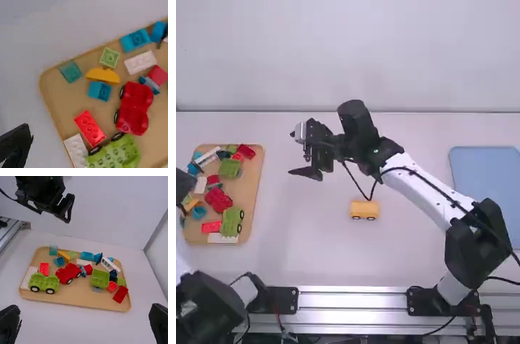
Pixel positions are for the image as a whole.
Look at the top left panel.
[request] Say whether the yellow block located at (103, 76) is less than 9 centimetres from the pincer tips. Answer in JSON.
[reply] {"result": false}
